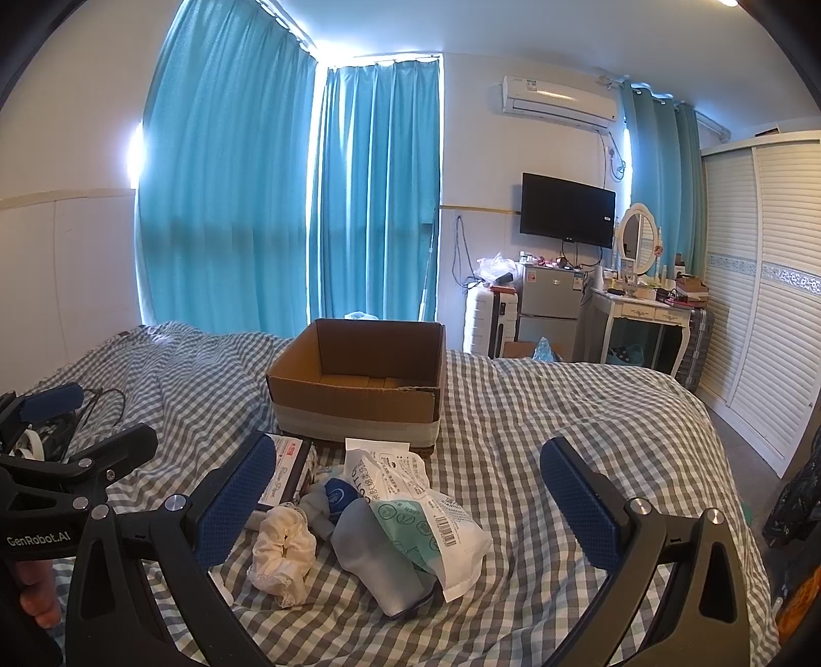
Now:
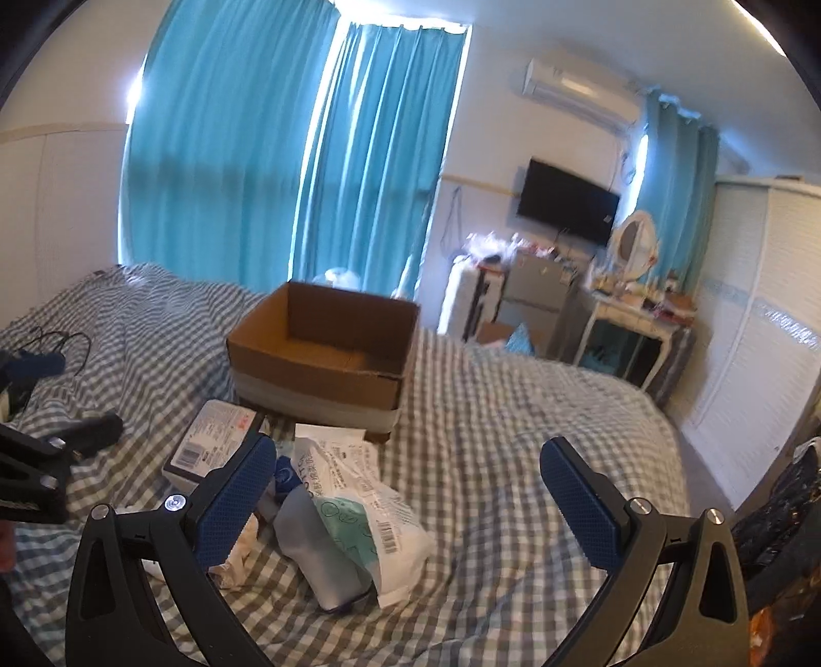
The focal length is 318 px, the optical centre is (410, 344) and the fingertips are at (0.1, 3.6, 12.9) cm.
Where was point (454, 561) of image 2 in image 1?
[511, 556]
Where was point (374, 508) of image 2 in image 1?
[429, 507]
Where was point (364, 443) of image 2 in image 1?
[411, 454]
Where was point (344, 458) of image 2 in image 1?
[394, 467]
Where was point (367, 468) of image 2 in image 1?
[417, 476]
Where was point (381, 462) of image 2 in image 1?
[429, 473]
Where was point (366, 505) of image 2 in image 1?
[421, 503]
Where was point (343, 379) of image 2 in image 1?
[382, 398]
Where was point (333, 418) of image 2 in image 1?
[377, 437]
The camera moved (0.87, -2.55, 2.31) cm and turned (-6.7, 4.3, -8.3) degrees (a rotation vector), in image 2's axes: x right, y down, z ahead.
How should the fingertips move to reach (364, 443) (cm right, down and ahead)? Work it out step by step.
In image 1: (411, 454)
Lens distortion: small
Corrected for the turn = (411, 454) rotated by (6.7, -4.3, 8.3) degrees = (375, 412)
Shift in y = 412 - 443 = -31 px
Pixels from centre = 412 - 344 = 68 px
Depth = (focal length × move down - pixels from centre × move ahead) / shift = (318 × (-2.55) - 68 × 2.31) / (-31) = (-810.9 - 157.08) / (-31) = -967.98 / (-31) = 31.2 cm
Right of the camera ≈ -4.7 cm
Down from the camera ≈ 10.1 cm
From the fingertips = (right, down, depth) - fingertips = (-4.7, 10.1, 31.2) - (0.1, 3.6, 12.9) = (-4.8, 6.5, 18.3) cm
Between the fingers? no
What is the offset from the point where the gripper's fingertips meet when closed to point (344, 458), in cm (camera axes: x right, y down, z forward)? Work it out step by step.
In image 1: (394, 467)
Lens distortion: small
Corrected for the turn = (394, 467) rotated by (6.7, -4.3, 8.3) degrees = (357, 422)
Shift in y = 422 - 458 = -36 px
Pixels from centre = 422 - 344 = 78 px
Depth = (focal length × move down - pixels from centre × move ahead) / shift = (318 × (-2.55) - 78 × 2.31) / (-36) = (-810.9 - 180.18) / (-36) = -991.08 / (-36) = 27.5 cm
Right of the camera ≈ -6.0 cm
Down from the camera ≈ 10.5 cm
From the fingertips = (right, down, depth) - fingertips = (-6.0, 10.5, 27.5) - (0.1, 3.6, 12.9) = (-6.1, 6.9, 14.6) cm
Between the fingers? no
